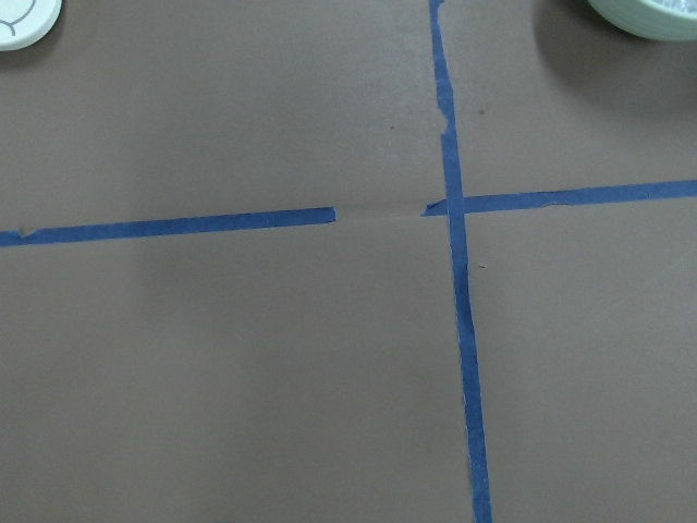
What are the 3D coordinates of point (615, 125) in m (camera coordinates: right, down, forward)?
(0.161, -0.081, 0.305)

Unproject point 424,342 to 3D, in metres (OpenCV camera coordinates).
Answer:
(0.043, 0.048, 0.292)

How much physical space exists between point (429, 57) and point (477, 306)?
15.7 cm

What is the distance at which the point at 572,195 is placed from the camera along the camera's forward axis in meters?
0.300

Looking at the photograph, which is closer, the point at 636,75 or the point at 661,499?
the point at 661,499

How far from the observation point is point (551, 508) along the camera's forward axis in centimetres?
27.8

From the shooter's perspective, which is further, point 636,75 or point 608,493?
point 636,75

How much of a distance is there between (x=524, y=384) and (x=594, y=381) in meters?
0.039

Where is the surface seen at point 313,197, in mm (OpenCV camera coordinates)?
(-22, -38, 306)

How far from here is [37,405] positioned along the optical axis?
29.6cm

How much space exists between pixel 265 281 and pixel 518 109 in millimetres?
187

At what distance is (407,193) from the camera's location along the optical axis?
0.998 feet

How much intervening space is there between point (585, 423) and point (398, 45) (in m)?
0.251

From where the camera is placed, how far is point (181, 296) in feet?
0.990

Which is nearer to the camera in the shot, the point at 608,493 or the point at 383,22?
the point at 608,493

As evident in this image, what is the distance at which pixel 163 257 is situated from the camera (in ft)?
1.001

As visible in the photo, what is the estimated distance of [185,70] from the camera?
1.051 feet

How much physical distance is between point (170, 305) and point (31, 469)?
4.85 inches

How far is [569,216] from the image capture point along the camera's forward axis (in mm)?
299

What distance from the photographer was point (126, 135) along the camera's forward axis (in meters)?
0.316

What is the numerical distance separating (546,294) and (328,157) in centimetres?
15.3
